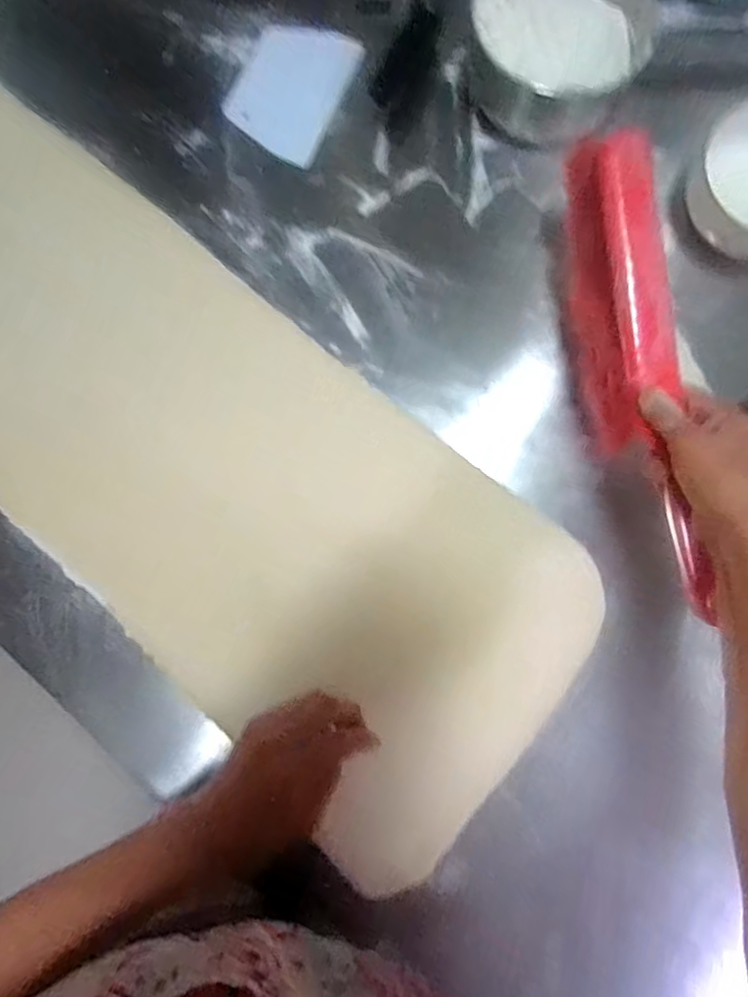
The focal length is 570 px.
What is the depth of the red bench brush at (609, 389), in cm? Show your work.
Opposite edges: (633, 130), (705, 623)
Actual span across the view: about 40.7 cm
Span in the image = sqrt((705 - 633)^2 + (623 - 130)^2) = 498 px
Depth = focal length * actual span / span in the image = 570 * 40.7 / 498 = 46.6 cm
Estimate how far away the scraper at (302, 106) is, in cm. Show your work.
Opposite edges: (335, 31), (273, 155)
Actual span across the view: about 14.3 cm
Span in the image = sqrt((335 - 273)^2 + (155 - 31)^2) = 139 px
Depth = focal length * actual span / span in the image = 570 * 14.3 / 139 = 58.6 cm
